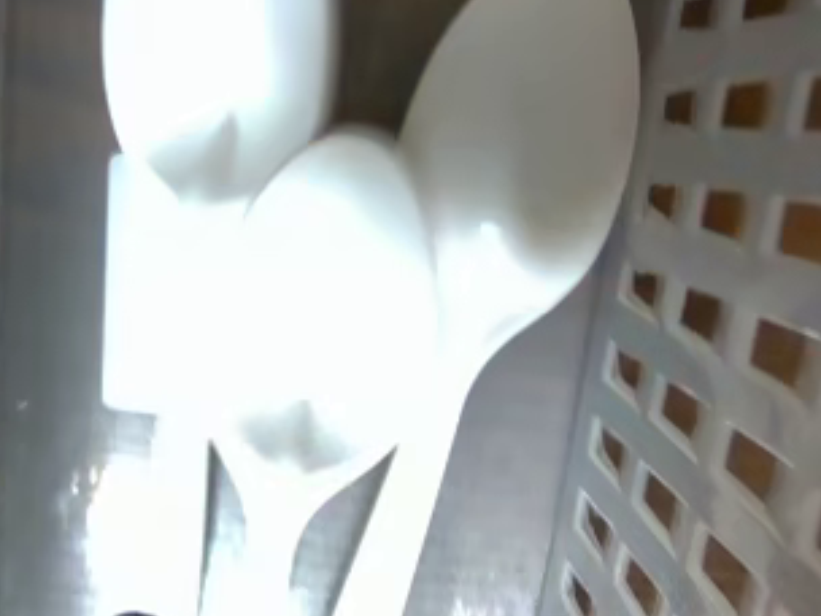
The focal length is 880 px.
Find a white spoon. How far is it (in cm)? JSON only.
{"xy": [222, 12], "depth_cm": 13.1}
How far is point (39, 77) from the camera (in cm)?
14.1
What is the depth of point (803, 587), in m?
0.089
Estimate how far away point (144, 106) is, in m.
0.137
